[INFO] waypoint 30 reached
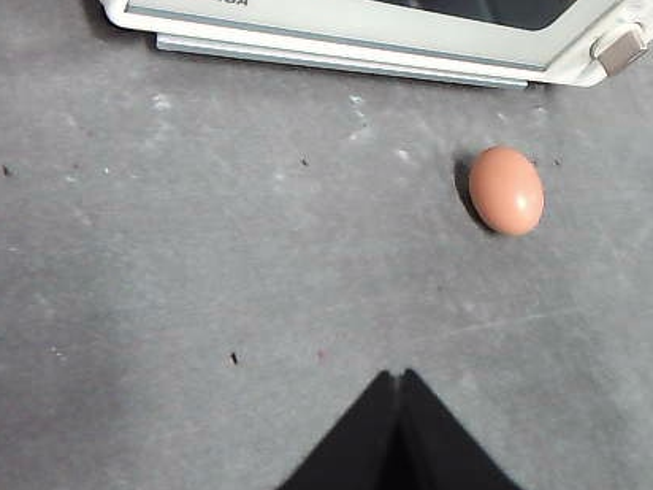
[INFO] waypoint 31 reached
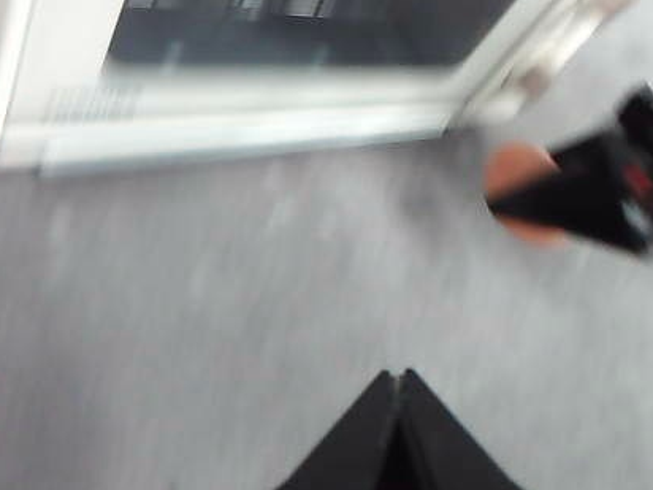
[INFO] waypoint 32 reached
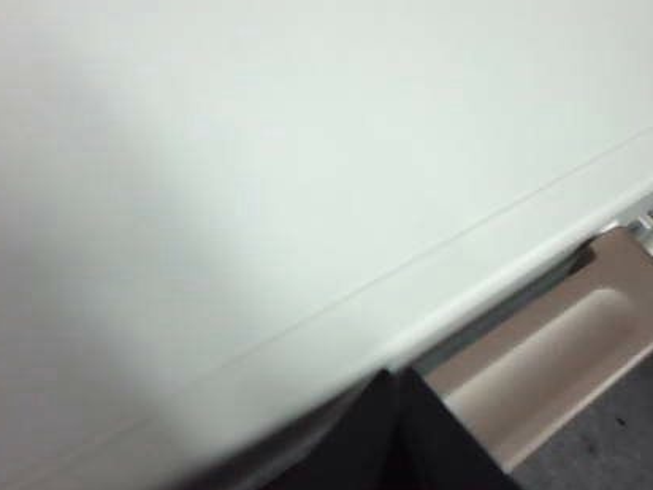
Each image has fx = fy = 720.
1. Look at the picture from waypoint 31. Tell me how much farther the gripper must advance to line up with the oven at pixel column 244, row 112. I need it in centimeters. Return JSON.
{"result_cm": 27.7}
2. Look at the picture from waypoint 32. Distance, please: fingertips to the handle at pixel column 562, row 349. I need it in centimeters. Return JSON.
{"result_cm": 3.7}
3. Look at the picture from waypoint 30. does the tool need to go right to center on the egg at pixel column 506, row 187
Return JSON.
{"result": true}
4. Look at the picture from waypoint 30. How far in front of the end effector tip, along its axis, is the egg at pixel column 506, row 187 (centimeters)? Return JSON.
{"result_cm": 31.2}
